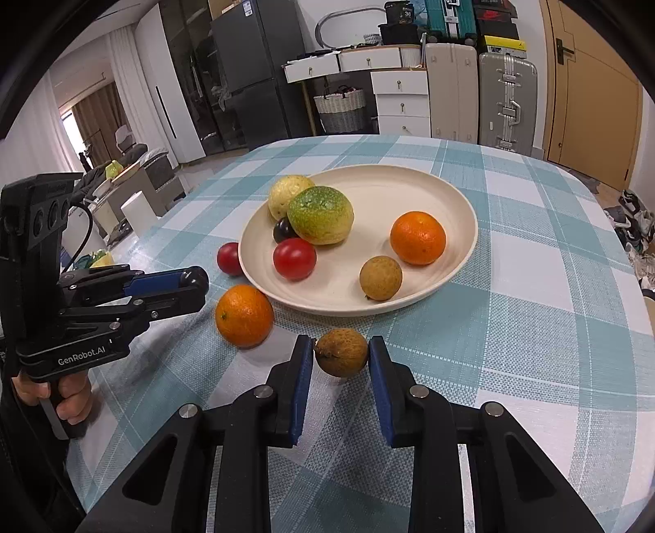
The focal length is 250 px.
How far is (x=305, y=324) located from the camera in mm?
167

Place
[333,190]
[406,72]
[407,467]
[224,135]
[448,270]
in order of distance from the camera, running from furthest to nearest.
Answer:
[224,135]
[406,72]
[333,190]
[448,270]
[407,467]

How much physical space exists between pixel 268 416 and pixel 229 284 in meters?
0.16

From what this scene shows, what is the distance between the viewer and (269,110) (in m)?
1.55

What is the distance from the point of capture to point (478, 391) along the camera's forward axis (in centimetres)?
11.5

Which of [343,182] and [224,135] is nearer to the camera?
[343,182]

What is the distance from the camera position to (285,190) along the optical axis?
0.21 m

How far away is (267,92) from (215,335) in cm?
198.1

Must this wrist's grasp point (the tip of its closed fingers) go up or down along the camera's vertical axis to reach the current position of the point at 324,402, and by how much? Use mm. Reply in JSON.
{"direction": "down", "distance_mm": 29}

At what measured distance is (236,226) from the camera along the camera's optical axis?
0.901ft

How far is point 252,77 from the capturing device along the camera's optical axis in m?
1.34

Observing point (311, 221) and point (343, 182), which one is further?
point (343, 182)

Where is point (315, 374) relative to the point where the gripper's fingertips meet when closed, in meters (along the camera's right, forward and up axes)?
(-0.015, 0.012, -0.016)

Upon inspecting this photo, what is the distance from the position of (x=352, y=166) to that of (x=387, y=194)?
55 mm

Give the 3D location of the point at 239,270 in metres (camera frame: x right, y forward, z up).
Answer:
(-0.085, 0.202, 0.012)

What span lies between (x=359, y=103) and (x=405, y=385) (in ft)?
5.83

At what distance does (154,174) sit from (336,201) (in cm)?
168.4

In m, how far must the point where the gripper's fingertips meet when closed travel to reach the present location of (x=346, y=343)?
0.02

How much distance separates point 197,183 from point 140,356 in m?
2.41

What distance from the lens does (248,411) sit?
0.07 m

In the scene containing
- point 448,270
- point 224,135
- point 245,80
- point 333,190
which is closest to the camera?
point 448,270

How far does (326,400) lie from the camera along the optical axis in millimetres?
130

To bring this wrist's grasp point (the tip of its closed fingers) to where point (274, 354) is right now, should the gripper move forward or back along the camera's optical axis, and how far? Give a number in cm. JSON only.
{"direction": "forward", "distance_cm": 2.6}

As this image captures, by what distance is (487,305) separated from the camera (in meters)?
0.15

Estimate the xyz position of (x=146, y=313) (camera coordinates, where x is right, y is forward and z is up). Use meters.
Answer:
(-0.120, 0.122, -0.018)

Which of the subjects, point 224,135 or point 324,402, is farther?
point 224,135

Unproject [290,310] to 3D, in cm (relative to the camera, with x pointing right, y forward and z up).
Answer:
(-3.5, 17.7, -1.9)
